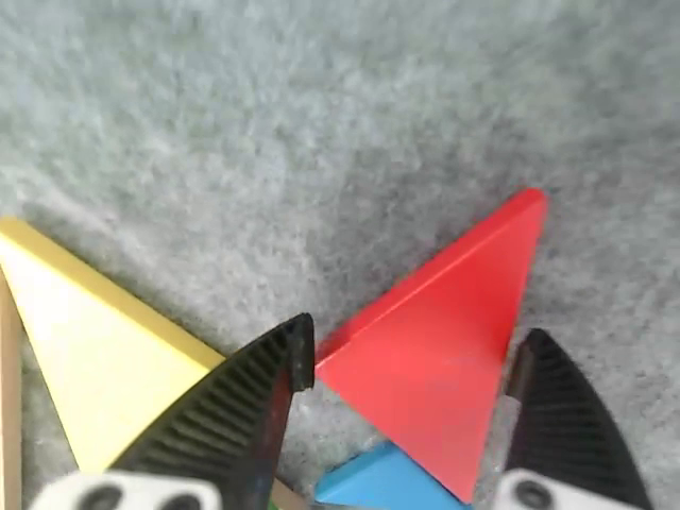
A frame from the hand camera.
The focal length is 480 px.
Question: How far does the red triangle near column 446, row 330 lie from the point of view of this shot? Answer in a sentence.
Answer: From the lens, the red triangle near column 446, row 330 is about 11.3 centimetres away.

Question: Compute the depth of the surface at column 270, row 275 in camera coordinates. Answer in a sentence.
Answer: The distance from the camera to the surface at column 270, row 275 is 11.8 centimetres.

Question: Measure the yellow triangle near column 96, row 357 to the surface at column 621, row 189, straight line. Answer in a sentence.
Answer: The distance separating the yellow triangle near column 96, row 357 and the surface at column 621, row 189 is roughly 13.2 centimetres.

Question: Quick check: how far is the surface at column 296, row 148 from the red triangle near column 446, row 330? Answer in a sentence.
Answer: The straight-line distance between the surface at column 296, row 148 and the red triangle near column 446, row 330 is 5.4 centimetres.

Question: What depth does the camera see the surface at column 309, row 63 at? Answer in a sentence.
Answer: From the lens, the surface at column 309, row 63 is about 9.5 centimetres away.

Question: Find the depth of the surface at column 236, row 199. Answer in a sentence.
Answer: The z-distance from the camera to the surface at column 236, row 199 is 10.9 centimetres.

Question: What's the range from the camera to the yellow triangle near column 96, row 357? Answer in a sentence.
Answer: The yellow triangle near column 96, row 357 has a depth from the camera of 12.6 centimetres.

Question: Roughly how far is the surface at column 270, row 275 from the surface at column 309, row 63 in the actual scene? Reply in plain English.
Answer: Straight-line distance, the surface at column 270, row 275 to the surface at column 309, row 63: 5.0 centimetres.

